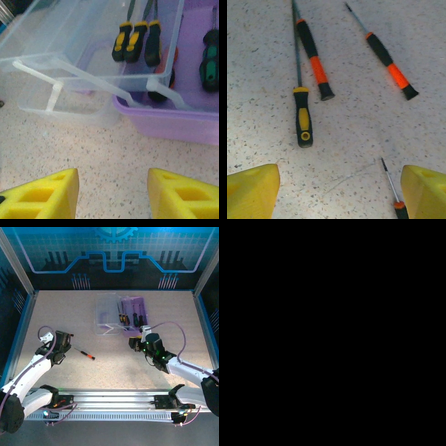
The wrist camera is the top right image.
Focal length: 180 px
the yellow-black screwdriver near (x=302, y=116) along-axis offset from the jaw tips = 3.3 inches
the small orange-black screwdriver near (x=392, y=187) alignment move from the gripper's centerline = 2.3 inches right, then 3.7 inches down
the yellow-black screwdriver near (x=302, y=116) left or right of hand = left
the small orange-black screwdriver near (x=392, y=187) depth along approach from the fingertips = 2.7 inches
